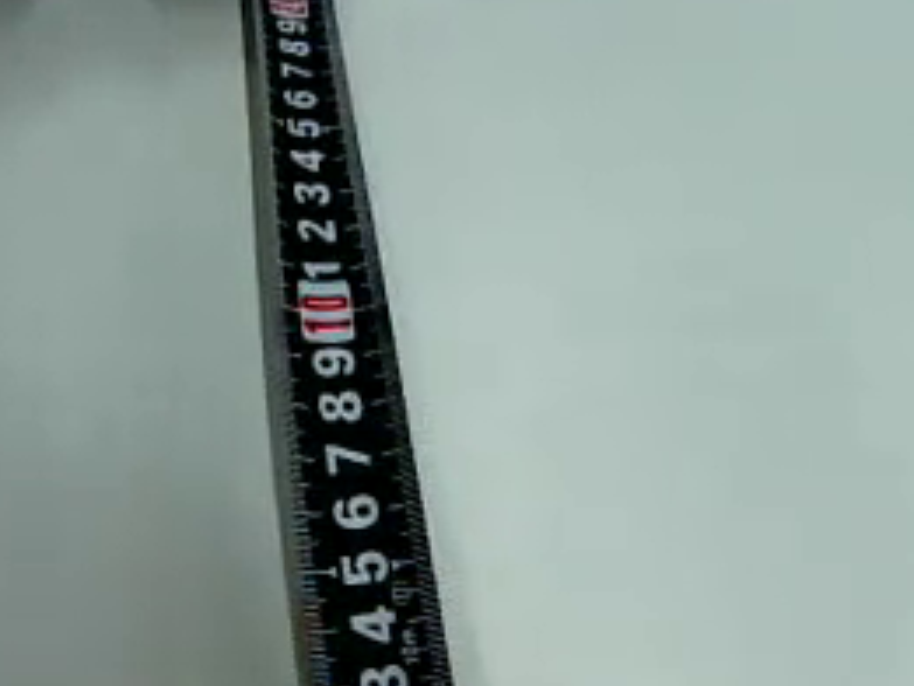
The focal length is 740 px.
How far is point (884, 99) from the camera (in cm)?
18.2
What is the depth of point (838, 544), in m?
0.143
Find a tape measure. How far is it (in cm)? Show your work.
Pixel: (358, 561)
Opposite edges: (275, 421), (399, 400)
Size in pixels = √((399 − 275)² + (421 − 400)²) = 126 px
Actual size ≈ 2.1 cm
Depth = focal length × actual size ÷ size in pixels = 740 × 2.1 ÷ 126 = 12.3 cm
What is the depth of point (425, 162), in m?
0.167
